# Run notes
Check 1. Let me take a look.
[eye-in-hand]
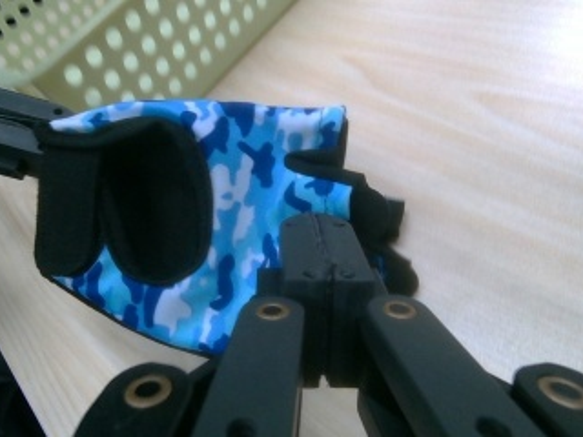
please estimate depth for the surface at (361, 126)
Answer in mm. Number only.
216

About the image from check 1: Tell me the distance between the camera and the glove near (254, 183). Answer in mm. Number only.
116

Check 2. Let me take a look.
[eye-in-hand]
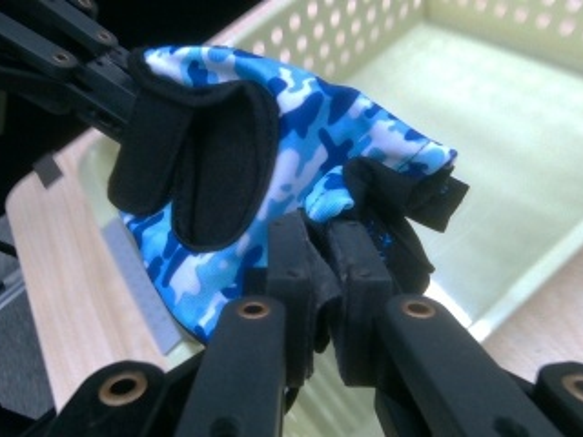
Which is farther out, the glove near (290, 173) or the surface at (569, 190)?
surface at (569, 190)

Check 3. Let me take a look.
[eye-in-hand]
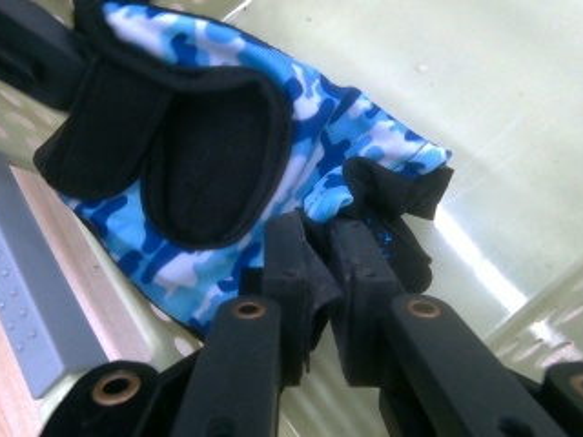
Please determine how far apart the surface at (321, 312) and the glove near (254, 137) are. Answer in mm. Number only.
45

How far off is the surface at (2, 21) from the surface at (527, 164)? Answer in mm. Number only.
162

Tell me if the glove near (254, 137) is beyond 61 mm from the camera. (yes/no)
yes

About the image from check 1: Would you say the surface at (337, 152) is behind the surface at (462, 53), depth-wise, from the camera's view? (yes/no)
no

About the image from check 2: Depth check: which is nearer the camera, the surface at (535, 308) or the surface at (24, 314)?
surface at (535, 308)

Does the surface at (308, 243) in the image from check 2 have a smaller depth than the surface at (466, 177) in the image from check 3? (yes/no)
yes

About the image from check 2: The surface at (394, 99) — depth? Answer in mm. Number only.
280

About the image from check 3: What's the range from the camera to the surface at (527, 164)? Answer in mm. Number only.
148

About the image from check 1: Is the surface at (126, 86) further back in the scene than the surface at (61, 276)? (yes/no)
yes

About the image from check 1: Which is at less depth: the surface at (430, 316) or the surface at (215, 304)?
surface at (430, 316)

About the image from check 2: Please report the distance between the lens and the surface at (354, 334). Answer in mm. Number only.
76

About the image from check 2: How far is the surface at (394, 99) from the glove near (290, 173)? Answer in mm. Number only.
190

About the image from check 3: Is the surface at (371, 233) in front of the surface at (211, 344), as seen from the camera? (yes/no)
no

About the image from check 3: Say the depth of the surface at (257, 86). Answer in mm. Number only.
93

